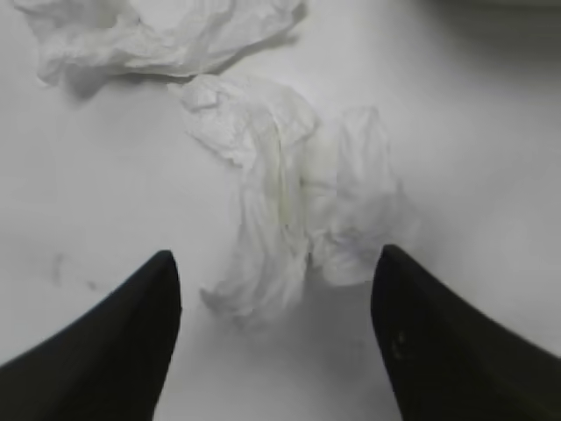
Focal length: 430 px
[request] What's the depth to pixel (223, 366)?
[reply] 19.4 centimeters
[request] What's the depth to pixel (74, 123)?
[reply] 19.9 centimeters
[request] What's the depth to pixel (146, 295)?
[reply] 9.3 centimeters
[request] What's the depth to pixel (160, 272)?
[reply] 10.3 centimeters
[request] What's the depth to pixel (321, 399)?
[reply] 18.7 centimeters
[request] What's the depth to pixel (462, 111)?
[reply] 17.1 centimeters
